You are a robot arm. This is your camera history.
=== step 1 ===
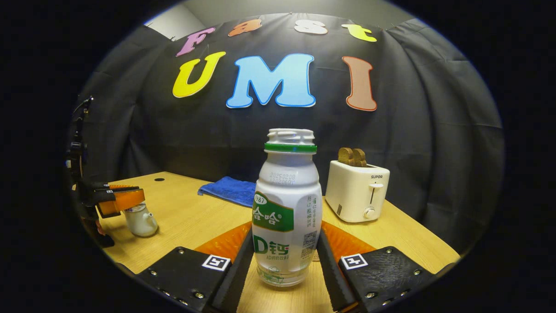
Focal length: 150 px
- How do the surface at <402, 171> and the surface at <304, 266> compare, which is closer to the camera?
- The surface at <304, 266>.
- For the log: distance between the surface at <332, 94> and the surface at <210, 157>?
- Around 22.4 inches.
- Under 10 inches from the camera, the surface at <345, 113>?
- No.
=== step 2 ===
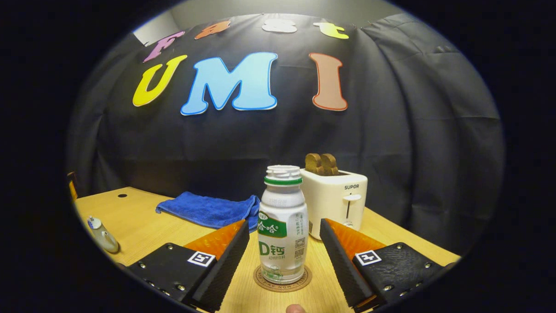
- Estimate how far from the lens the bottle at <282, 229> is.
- Around 4.5 inches.
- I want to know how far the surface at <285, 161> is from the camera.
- Around 18.3 inches.
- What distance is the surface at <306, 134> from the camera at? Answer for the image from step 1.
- Around 3.8 inches.
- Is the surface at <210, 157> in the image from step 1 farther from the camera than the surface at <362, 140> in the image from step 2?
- Yes.
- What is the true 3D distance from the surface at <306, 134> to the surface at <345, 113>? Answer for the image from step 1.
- Around 19.2 inches.
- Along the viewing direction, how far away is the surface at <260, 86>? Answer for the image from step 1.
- Around 19.8 inches.
